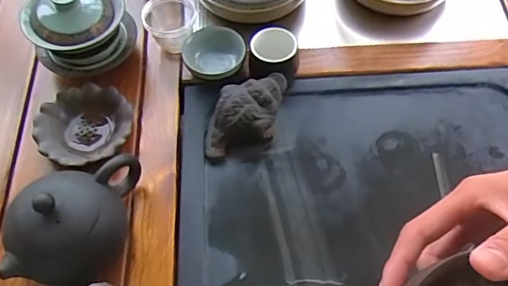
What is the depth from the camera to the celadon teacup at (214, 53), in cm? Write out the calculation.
Opposite edges: (181, 52), (247, 52)
True size across the line of sight ≈ 6.8 cm
Apparent size = 247 − 181 = 66 px
Focal length ≈ 460 px
Depth = focal length × true size / apparent size = 460 × 6.8 / 66 = 47.4 cm
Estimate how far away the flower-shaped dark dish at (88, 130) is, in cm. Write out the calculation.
Opposite edges: (33, 123), (133, 123)
True size across the line of sight ≈ 9.8 cm
Apparent size = 133 − 33 = 100 px
Depth = focal length × true size / apparent size = 460 × 9.8 / 100 = 45.1 cm
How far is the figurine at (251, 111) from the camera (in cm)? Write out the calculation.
Opposite edges: (282, 75), (208, 159)
True size across the line of sight ≈ 10.9 cm
Apparent size = √((282 − 208)² + (159 − 75)²) = 112 px
Depth = focal length × true size / apparent size = 460 × 10.9 / 112 = 44.8 cm
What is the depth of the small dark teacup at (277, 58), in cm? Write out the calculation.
Opposite edges: (288, 31), (289, 85)
True size across the line of sight ≈ 5.6 cm
Apparent size = √((289 − 288)² + (85 − 31)²) = 54 px
Depth = focal length × true size / apparent size = 460 × 5.6 / 54 = 47.7 cm
